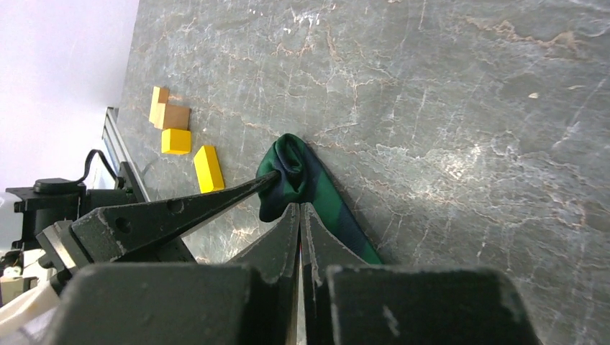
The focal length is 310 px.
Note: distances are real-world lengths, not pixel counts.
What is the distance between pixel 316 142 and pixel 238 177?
0.10 meters

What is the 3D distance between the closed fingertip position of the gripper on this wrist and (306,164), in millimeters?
67

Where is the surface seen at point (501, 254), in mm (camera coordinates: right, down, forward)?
(86, 35, 134)

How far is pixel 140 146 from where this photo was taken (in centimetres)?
50.4

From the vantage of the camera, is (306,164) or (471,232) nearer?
(471,232)

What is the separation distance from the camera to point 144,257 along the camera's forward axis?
143mm

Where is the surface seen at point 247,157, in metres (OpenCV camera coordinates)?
(-0.050, -0.015, 0.278)

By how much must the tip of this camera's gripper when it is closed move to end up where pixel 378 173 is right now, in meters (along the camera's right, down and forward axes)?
(0.045, -0.017, 0.030)

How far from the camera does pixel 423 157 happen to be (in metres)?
0.16

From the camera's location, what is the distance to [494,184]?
13.7cm

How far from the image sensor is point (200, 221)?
16.4 centimetres

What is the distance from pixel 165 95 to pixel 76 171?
46.7cm

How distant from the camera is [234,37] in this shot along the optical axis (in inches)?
11.98

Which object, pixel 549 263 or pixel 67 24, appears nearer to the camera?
pixel 549 263

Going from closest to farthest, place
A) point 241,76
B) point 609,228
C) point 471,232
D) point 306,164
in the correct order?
point 609,228 < point 471,232 < point 306,164 < point 241,76

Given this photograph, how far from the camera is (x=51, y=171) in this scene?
689 millimetres

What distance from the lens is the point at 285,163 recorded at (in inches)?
8.18

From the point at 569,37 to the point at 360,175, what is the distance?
112 millimetres

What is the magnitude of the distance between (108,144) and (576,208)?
75.2 centimetres

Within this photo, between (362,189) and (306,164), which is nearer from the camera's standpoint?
(362,189)

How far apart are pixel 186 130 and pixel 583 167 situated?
1.170ft

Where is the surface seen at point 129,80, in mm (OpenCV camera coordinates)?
(-318, -170, 566)

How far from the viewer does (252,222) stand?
0.877 ft

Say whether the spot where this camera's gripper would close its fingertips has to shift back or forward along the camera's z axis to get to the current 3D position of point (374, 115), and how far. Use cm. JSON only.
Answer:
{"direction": "forward", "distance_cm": 3.4}

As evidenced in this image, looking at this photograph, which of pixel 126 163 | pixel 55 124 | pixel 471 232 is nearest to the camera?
pixel 471 232

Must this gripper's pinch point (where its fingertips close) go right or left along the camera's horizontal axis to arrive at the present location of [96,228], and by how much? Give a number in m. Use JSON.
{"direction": "left", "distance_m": 0.081}

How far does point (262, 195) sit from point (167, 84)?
12.02 inches
